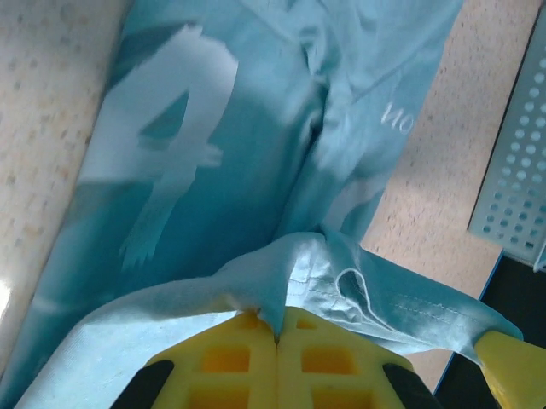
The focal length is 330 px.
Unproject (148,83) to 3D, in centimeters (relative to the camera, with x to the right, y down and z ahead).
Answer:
(-5.3, -5.2, 14.1)

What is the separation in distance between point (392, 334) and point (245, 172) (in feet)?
0.382

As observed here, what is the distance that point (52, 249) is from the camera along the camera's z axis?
0.476ft

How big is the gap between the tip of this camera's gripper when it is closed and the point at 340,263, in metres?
0.070

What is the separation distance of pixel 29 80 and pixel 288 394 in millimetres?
139

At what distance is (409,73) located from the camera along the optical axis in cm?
22.6

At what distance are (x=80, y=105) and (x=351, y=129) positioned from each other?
14.7 cm

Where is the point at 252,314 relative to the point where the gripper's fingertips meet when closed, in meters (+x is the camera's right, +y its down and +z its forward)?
(-0.007, -0.006, -0.010)

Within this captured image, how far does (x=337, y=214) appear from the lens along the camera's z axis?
24.3 centimetres

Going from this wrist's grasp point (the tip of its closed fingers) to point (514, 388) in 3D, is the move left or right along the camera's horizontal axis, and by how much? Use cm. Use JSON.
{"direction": "right", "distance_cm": 10.9}

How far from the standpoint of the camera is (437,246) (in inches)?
15.50

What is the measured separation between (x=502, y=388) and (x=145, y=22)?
226mm

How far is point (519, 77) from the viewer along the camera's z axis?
1.208 ft

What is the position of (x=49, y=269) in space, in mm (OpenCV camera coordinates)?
(-98, 29, 144)

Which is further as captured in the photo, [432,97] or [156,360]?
[432,97]

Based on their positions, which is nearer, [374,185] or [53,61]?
[53,61]

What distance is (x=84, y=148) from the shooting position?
14.0 cm

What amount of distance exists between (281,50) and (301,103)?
1.21 inches

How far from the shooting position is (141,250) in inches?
6.53

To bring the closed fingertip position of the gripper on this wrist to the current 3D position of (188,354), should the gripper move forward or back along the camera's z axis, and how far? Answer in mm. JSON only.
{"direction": "back", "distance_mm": 27}

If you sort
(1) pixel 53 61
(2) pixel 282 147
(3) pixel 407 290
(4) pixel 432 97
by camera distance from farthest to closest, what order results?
1. (4) pixel 432 97
2. (2) pixel 282 147
3. (3) pixel 407 290
4. (1) pixel 53 61

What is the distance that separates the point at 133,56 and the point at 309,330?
125mm

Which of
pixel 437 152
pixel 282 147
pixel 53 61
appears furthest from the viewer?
pixel 437 152

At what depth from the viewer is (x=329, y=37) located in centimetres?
18.4

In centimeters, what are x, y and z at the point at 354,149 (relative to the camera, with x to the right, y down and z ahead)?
(5.4, -3.6, 21.9)

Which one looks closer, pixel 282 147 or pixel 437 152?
pixel 282 147

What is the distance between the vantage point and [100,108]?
139 mm
